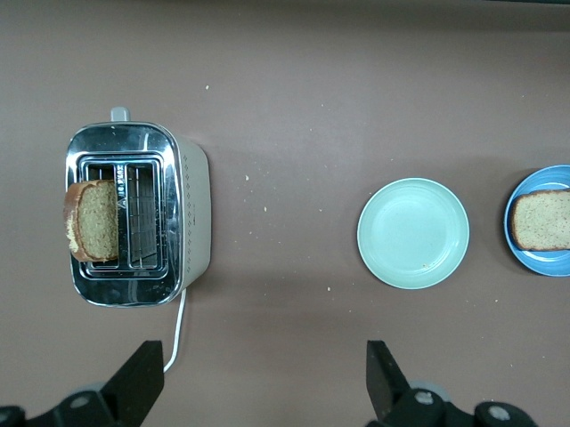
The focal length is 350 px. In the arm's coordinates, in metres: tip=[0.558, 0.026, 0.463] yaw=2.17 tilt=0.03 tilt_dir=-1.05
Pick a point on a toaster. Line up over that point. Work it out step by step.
Toaster: at (157, 168)
Spot straight below the gripper: (290, 229)
Gap right in the image ~ -0.166 m
Gap up in the image ~ 0.104 m
Image right, in the arm's axes = (cos(yaw), sin(yaw)) = (cos(2.17), sin(2.17)) = (-0.564, 0.826)
Image up, in the arm's axes = (-sin(yaw), cos(yaw)) = (-0.826, -0.564)
Move = gap right * image right + gap up * image up = -0.166 * (-0.564, 0.826) + 0.104 * (-0.826, -0.564) = (0.008, -0.196) m
Target = tip + move = (0.558, 0.026) + (0.008, -0.196) = (0.566, -0.170) m
Length of the move = sqrt(0.008**2 + (-0.196)**2) = 0.196 m
Lined up before the move (within 0.02 m)? 0.196 >= 0.02, so no
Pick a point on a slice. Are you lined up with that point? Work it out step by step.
Slice: at (90, 209)
Spot straight below the gripper: (290, 229)
Gap right in the image ~ -0.242 m
Gap up in the image ~ 0.054 m
Image right, in the arm's axes = (cos(yaw), sin(yaw)) = (cos(2.17), sin(2.17)) = (-0.564, 0.826)
Image up, in the arm's axes = (-sin(yaw), cos(yaw)) = (-0.826, -0.564)
Move = gap right * image right + gap up * image up = -0.242 * (-0.564, 0.826) + 0.054 * (-0.826, -0.564) = (0.092, -0.230) m
Target = tip + move = (0.558, 0.026) + (0.092, -0.230) = (0.650, -0.204) m
Length of the move = sqrt(0.092**2 + (-0.230)**2) = 0.248 m
Lined up (within 0.02 m)? 0.248 >= 0.02, so no
